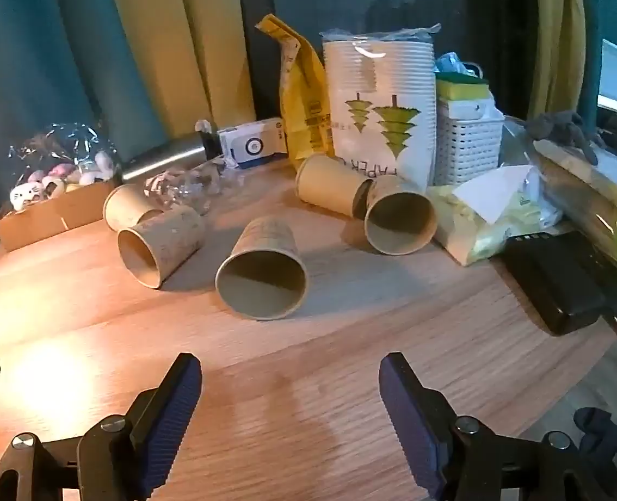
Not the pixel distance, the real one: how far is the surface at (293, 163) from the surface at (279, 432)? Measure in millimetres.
445
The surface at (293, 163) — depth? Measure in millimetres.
554
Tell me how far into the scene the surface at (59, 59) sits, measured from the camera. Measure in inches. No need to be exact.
16
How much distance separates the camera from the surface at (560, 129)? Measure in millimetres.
316
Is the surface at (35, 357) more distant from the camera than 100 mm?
Yes.
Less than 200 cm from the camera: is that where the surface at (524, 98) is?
Yes.
